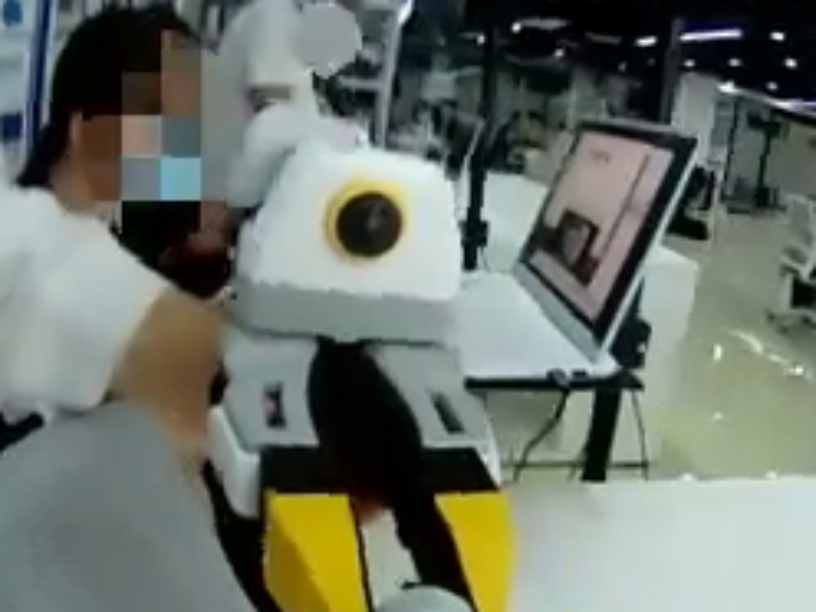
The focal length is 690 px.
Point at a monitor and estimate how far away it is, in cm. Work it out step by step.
Location: (623, 182)
Opposite edges: (557, 317), (646, 126)
Span in pixels = √((646 − 557)² + (317 − 126)²) = 211 px
Actual span ≈ 23.7 cm
Depth = focal length × actual span / span in pixels = 690 × 23.7 / 211 = 77.5 cm
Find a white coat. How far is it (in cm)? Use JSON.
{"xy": [1, 274], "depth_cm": 27.7}
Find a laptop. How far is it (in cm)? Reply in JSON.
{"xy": [541, 324], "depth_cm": 77.4}
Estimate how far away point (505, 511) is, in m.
0.18
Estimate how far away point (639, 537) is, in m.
0.67
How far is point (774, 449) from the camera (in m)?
2.69
